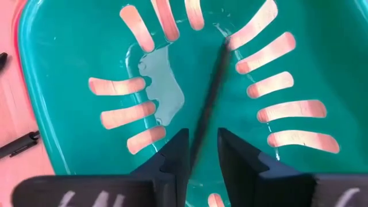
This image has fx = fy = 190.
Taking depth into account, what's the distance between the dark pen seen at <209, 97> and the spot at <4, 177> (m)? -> About 0.228 m.
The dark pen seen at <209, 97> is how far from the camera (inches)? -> About 7.4 in.
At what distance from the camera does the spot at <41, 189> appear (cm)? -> About 3.4 cm.
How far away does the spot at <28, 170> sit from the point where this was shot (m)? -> About 0.192 m.
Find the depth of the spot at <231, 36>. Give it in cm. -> About 18.0 cm.
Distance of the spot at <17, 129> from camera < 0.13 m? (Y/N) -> N.
